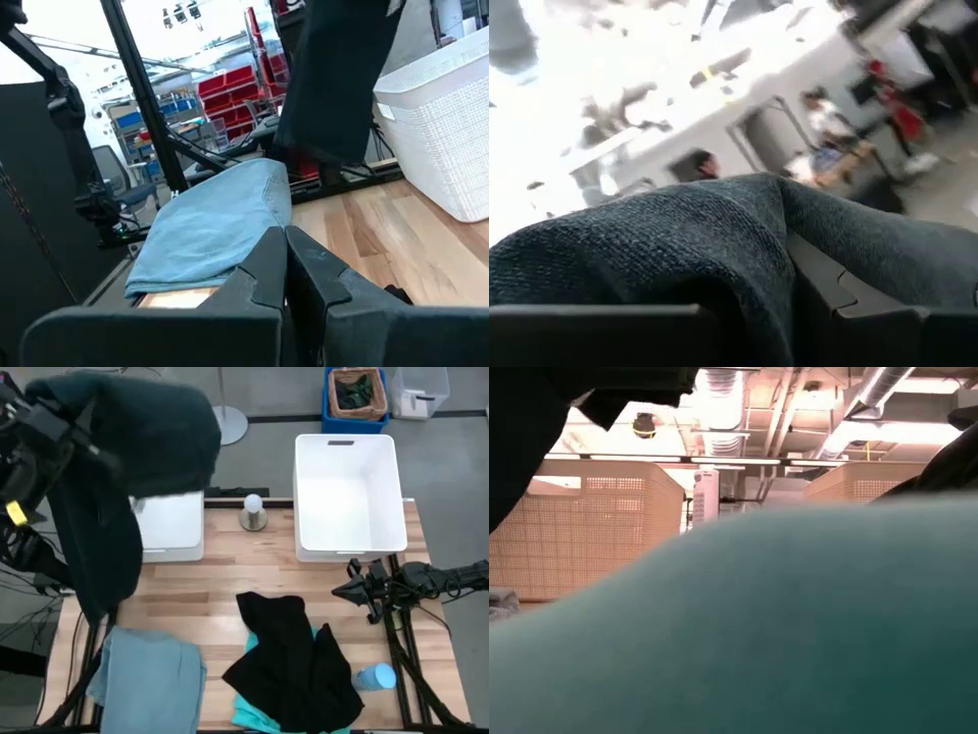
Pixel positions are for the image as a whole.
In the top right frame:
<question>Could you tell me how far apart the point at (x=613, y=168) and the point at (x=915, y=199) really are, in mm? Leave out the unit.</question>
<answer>3226</answer>
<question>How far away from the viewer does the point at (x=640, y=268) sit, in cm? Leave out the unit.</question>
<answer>6.5</answer>
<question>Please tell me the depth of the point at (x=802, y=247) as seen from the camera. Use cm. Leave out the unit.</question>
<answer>8.6</answer>
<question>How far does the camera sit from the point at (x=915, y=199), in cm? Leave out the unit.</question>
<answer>352.2</answer>
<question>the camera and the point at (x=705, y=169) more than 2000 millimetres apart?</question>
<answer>Yep</answer>
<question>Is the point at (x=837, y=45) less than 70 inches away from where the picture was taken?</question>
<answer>Nope</answer>
